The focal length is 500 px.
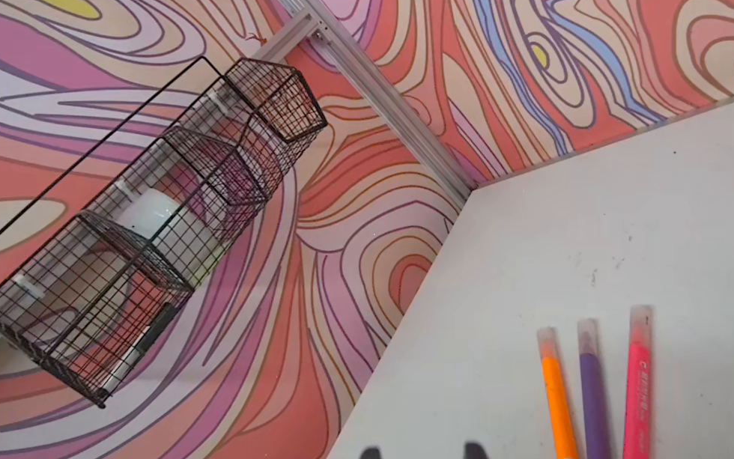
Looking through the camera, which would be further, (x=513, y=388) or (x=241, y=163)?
(x=241, y=163)

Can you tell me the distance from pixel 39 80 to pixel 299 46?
1.098 ft

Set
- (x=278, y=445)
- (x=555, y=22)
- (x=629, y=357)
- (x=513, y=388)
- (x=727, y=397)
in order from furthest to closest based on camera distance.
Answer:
1. (x=278, y=445)
2. (x=555, y=22)
3. (x=513, y=388)
4. (x=629, y=357)
5. (x=727, y=397)

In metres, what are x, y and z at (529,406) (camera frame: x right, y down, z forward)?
(0.144, 0.143, 0.439)

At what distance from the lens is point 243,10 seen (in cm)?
74.1

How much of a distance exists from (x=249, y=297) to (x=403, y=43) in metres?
0.41

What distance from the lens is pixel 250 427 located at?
0.67 metres

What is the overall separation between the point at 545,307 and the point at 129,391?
471mm

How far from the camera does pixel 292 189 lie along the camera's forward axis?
73.8 centimetres

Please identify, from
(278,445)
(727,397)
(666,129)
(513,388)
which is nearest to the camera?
(727,397)

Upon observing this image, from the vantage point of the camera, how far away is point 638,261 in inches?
17.53

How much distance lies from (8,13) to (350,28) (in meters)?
0.43

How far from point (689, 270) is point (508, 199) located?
334 mm

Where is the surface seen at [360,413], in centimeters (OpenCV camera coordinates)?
(-0.4, 21.0, 64.4)

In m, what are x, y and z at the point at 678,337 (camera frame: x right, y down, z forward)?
(0.237, 0.076, 0.366)

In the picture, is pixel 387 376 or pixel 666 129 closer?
pixel 666 129

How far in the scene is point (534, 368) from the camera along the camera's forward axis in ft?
1.52

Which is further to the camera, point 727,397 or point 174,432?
point 174,432

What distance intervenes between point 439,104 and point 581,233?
1.123 ft

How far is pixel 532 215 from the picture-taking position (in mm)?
638

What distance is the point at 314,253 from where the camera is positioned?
742mm

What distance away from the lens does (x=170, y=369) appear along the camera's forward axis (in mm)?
638

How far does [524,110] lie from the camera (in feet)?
2.29
